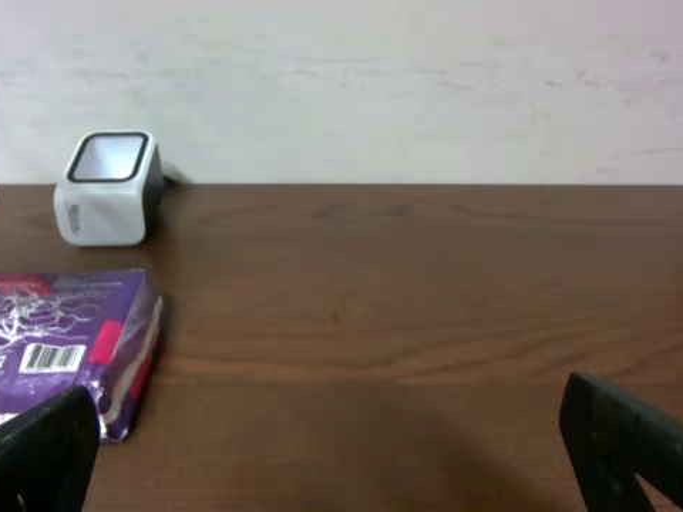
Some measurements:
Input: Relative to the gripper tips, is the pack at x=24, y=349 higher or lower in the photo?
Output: higher
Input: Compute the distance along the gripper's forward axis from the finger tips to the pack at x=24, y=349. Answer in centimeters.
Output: 14.2 cm
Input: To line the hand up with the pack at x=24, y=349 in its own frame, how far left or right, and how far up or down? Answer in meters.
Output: 0.168 m to the left / 0.087 m down
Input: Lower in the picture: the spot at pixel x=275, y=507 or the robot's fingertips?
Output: the spot at pixel x=275, y=507
